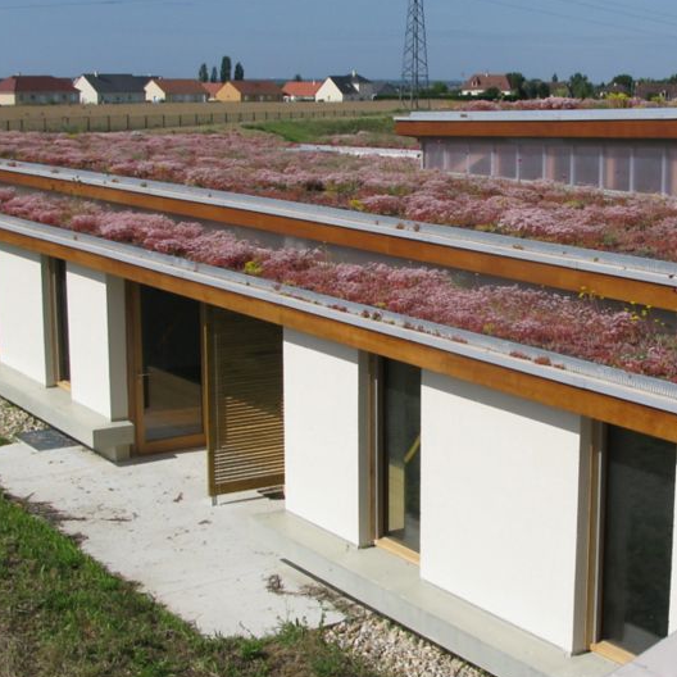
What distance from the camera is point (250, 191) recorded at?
1587 cm

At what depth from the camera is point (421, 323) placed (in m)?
10.1

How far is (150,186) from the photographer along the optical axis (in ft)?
58.2

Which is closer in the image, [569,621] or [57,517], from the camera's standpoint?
[569,621]

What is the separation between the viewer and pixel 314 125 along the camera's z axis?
188ft

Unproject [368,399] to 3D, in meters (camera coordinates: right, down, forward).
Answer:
(0.28, 0.57, 10.98)

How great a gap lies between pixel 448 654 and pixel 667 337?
3.27 metres

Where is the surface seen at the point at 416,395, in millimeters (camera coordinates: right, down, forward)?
(696, 511, 10576)

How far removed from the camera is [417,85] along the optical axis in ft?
181

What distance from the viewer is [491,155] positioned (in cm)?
1854

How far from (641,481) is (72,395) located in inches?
433

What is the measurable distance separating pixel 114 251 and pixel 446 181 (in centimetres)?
444

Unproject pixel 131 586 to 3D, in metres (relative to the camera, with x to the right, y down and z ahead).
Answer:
(-2.03, 2.43, 11.56)

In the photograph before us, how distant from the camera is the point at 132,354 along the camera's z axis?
1608cm

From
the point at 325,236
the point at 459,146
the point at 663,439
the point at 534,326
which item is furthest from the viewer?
the point at 459,146

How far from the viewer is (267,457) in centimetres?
1387

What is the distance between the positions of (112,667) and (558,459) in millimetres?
3949

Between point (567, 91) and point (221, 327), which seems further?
point (567, 91)

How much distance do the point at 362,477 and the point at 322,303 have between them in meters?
1.69

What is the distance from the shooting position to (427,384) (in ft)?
32.7

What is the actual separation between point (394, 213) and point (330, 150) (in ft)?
41.0

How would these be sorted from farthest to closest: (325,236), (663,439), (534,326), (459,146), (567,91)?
1. (567,91)
2. (459,146)
3. (325,236)
4. (534,326)
5. (663,439)

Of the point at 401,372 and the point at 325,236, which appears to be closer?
the point at 401,372
